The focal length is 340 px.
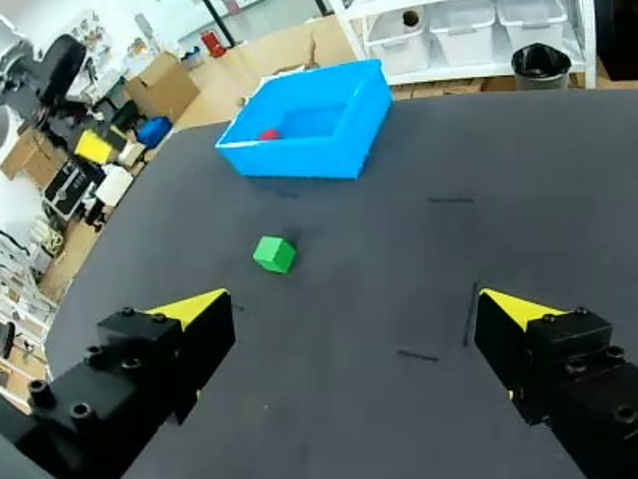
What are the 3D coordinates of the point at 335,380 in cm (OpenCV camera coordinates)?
(1.1, 12.7, 28.6)

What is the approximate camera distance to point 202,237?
1.625 feet

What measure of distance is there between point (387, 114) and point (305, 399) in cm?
37.8

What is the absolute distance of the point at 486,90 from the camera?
1351 mm

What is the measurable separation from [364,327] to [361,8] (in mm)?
1435

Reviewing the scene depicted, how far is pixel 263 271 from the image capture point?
40.0cm

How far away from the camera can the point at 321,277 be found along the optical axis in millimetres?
356

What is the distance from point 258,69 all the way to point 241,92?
1.113 feet

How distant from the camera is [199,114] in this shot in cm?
278.1

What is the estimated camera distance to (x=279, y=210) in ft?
1.468

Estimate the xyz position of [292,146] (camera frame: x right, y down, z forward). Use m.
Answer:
(-0.033, -0.111, 0.398)

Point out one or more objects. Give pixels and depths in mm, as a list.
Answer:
- box [310,151]: 393 mm
- green cube [273,257]: 365 mm

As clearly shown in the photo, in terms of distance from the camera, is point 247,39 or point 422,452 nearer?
point 422,452

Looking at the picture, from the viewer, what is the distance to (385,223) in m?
0.352

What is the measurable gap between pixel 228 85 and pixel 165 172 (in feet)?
8.434

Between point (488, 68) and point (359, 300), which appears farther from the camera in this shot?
point (488, 68)

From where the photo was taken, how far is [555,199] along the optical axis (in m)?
0.262

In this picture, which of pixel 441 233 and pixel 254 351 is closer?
pixel 441 233
